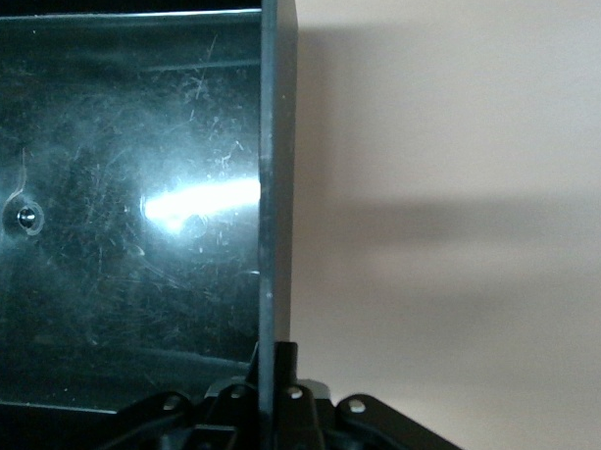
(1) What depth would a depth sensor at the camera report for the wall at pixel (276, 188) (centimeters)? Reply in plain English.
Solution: In this image, the depth of the wall at pixel (276, 188) is roughly 10.8 centimetres.
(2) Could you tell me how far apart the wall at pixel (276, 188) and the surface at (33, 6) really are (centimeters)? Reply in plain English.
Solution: Measured point to point, the wall at pixel (276, 188) and the surface at (33, 6) are 17.2 centimetres apart.
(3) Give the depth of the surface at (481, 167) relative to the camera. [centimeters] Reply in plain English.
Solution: The distance from the camera to the surface at (481, 167) is 24.4 centimetres.
